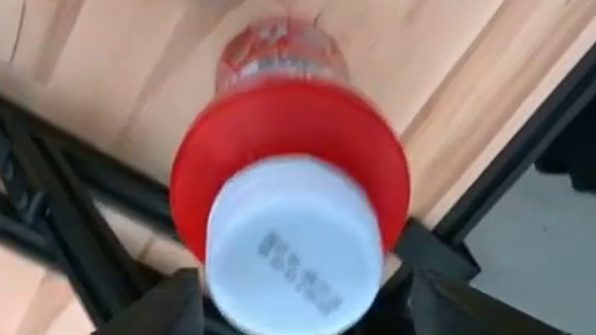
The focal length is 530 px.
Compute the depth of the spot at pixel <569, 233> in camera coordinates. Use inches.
46.8 inches.
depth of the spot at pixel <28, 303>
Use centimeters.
32.4 centimeters.
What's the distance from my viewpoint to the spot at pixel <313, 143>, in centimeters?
13.0 centimeters.
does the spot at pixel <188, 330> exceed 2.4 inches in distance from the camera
Yes.
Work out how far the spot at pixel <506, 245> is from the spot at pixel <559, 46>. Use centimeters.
99.4 centimeters.
